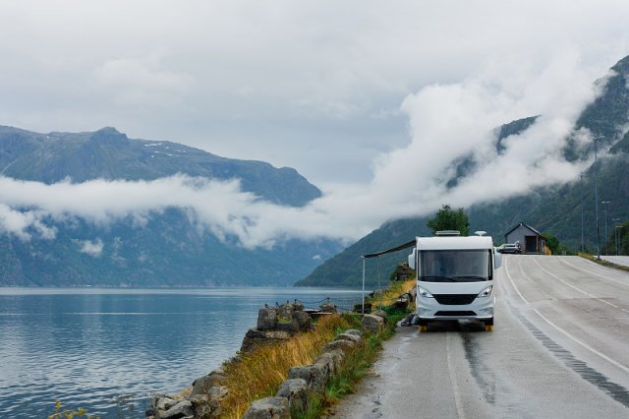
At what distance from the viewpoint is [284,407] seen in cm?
917

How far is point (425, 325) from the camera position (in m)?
24.1

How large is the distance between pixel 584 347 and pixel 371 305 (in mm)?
17685

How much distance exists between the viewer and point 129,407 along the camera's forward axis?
3847 centimetres

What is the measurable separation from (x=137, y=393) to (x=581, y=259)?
56828mm

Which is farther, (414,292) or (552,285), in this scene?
(552,285)

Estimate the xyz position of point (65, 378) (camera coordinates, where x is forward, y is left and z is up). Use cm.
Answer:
(5316, 1995, -1350)

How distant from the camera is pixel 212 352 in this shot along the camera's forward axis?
220 ft

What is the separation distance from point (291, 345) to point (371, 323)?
4321mm

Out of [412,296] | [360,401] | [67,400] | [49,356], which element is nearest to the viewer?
[360,401]

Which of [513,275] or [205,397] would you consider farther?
[513,275]

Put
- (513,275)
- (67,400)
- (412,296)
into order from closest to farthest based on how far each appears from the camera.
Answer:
(412,296) < (67,400) < (513,275)

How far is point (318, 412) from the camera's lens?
35.2 feet

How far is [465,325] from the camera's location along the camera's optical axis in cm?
2656

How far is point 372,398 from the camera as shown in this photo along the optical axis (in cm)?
1220

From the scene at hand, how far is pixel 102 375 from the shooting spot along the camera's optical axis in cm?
5422

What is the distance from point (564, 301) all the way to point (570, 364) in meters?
19.7

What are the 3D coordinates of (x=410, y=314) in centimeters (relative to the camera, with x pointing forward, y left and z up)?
(2906, -420, -458)

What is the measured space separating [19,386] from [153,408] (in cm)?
2667

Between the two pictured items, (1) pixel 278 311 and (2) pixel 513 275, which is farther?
(2) pixel 513 275

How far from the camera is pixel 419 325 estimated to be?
2525 cm

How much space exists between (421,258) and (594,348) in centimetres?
663

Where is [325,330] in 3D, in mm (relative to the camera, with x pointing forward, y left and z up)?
(25359, -432, -4638)
